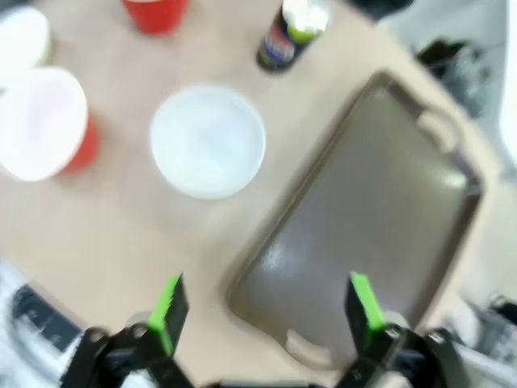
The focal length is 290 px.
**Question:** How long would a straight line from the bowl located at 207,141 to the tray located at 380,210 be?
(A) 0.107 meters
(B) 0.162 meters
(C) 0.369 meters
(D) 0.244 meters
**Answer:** D

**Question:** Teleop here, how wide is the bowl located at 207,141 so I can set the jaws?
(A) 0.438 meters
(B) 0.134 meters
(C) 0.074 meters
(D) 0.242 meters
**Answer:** B

